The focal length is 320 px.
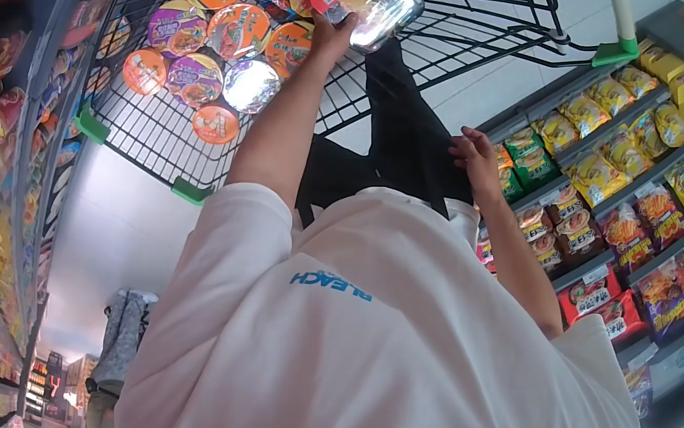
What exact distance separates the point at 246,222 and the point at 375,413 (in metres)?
0.201

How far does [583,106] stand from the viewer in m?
1.027

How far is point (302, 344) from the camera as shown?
0.210 meters

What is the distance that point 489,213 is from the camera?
0.504 metres

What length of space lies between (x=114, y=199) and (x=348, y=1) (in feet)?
6.027

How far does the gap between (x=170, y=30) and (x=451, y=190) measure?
650 millimetres

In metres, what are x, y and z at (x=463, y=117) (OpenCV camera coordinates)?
(0.553, -0.438, 1.330)

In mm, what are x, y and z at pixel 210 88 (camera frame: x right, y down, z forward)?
(-288, -279, 625)

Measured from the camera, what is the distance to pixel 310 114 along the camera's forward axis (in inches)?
17.09

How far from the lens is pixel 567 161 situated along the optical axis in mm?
1074

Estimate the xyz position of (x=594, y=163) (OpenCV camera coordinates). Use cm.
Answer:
(100.5, -20.7, 96.2)

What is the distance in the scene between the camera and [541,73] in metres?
1.194

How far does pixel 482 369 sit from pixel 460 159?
450mm

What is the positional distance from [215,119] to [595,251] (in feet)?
4.173

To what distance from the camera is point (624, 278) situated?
0.731 metres

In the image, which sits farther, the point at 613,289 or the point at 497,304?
the point at 613,289

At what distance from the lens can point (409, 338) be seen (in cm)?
21.7

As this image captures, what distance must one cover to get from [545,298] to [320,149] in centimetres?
61.7

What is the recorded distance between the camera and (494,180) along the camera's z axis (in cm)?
50.3
